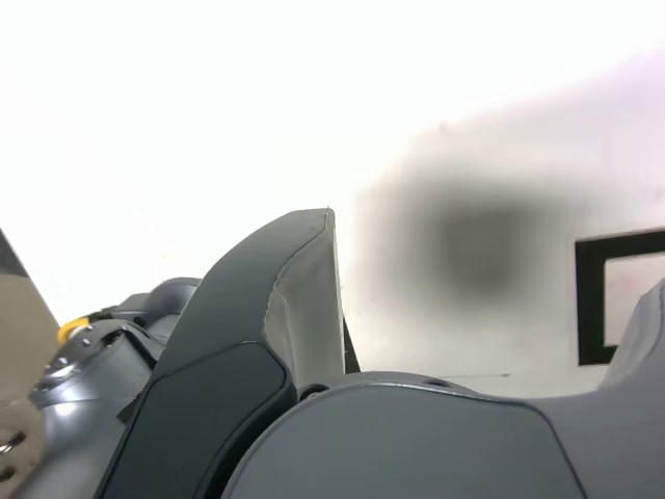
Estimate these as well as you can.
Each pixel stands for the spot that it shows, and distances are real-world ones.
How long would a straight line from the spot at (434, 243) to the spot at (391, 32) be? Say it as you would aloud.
Fourteen centimetres.
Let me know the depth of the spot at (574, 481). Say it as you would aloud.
Five centimetres.
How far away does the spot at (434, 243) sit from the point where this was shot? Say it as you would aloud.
Twenty-nine centimetres.
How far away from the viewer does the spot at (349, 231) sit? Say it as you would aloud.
Thirty centimetres.
